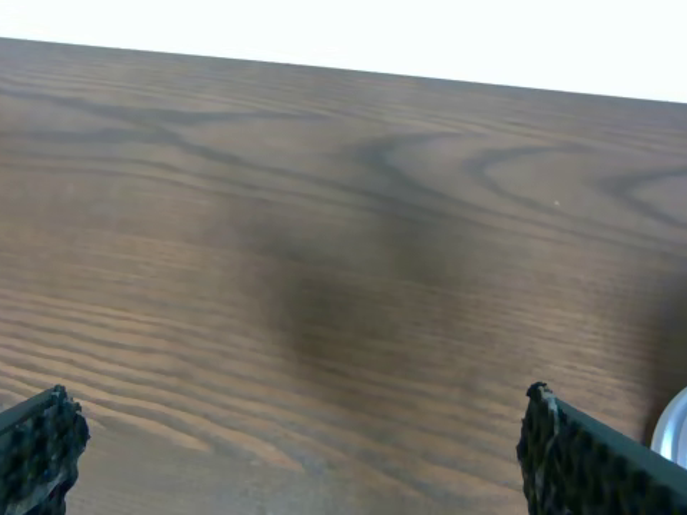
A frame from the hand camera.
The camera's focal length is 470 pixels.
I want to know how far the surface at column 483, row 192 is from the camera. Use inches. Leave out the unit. 15.0
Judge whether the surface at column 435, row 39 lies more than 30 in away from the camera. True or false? False.
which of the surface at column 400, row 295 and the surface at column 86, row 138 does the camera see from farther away surface at column 86, row 138
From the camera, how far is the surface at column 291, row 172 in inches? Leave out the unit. 15.2
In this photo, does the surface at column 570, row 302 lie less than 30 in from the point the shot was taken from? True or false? True.
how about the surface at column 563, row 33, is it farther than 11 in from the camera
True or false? True.
